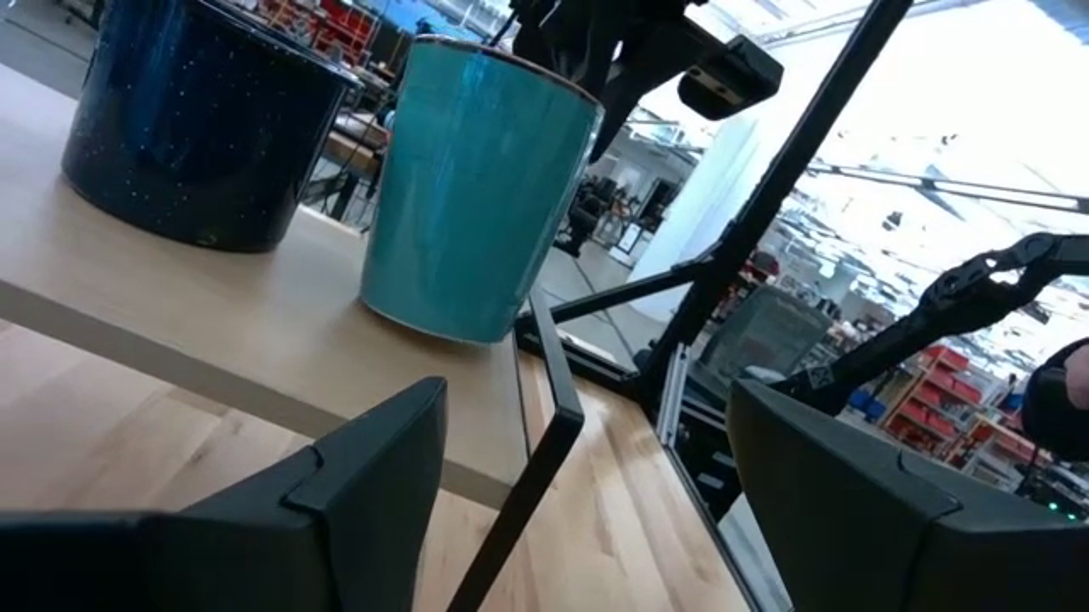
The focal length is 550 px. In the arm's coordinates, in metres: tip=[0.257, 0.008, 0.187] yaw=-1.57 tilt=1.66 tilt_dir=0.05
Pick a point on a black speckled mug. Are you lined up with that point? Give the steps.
Black speckled mug: pixel (198, 119)
Going straight down, the gripper lands: below the image
Offset right in the image ≈ -0.157 m
Offset up in the image ≈ 0.117 m
Image right, in the arm's axes = (cos(yaw), sin(yaw)) = (cos(-1.57), sin(-1.57)) = (0.001, -1.000)
Image up, in the arm's axes = (-sin(yaw), cos(yaw)) = (1.000, 0.001)
Move = offset right × image right + offset up × image up = -0.157 × (0.001, -1.000) + 0.117 × (1.000, 0.001) = (0.117, 0.157) m
Target = tip + move = (0.257, 0.008) + (0.117, 0.157) = (0.374, 0.165) m
Distance to move = √(0.117² + 0.157²) = 0.196 m
Lined up (within 0.02 m)? 0.196 ≥ 0.02, so no
